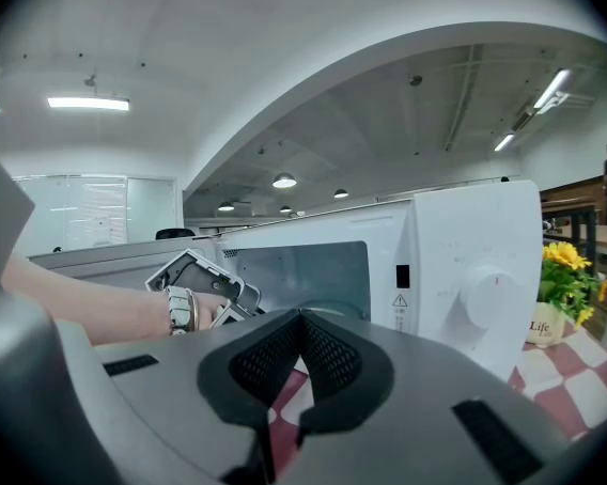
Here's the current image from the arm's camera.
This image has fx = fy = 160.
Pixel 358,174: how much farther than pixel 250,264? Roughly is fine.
5.2 m.
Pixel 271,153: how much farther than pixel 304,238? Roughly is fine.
3.6 m.
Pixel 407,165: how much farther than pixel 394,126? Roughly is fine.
1.5 m.
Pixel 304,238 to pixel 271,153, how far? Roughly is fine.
4.3 m.
